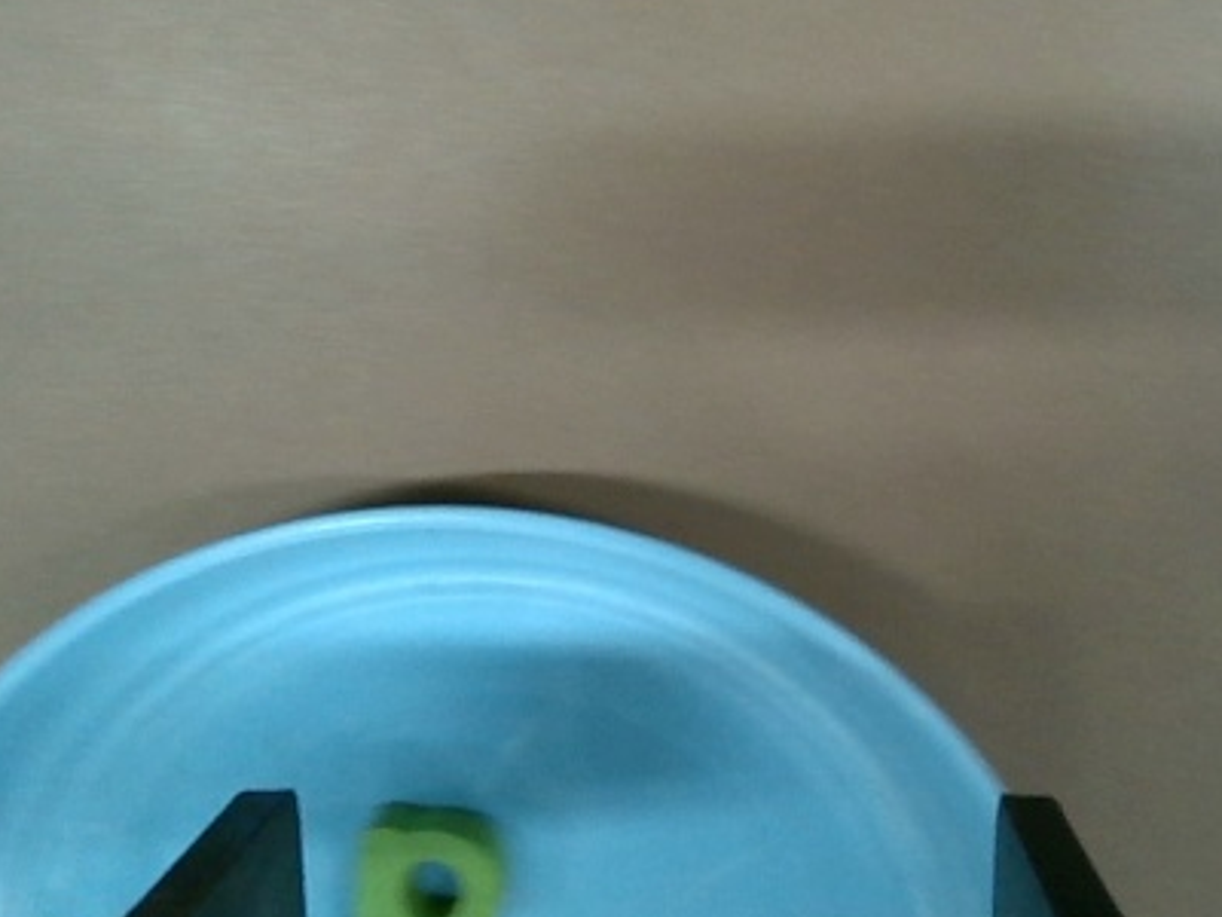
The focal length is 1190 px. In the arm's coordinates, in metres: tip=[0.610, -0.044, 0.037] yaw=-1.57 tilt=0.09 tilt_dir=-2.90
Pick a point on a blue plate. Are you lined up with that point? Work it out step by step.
Blue plate: pixel (746, 680)
Going straight down, the gripper lands at: (656, 739)
Offset right in the image ≈ 0.016 m
Offset up in the image ≈ 0.012 m
Image right, in the arm's axes = (cos(yaw), sin(yaw)) = (cos(-1.57), sin(-1.57)) = (0.001, -1.000)
Image up, in the arm's axes = (-sin(yaw), cos(yaw)) = (1.000, 0.001)
Move = offset right × image right + offset up × image up = 0.016 × (0.001, -1.000) + 0.012 × (1.000, 0.001) = (0.012, -0.016) m
New position = tip + move = (0.610, -0.044) + (0.012, -0.016) = (0.622, -0.060) m
Distance to move = √(0.012² + (-0.016)²) = 0.02000 m
Lined up (within 0.02 m)? 0.02000 ≥ 0.02, so no
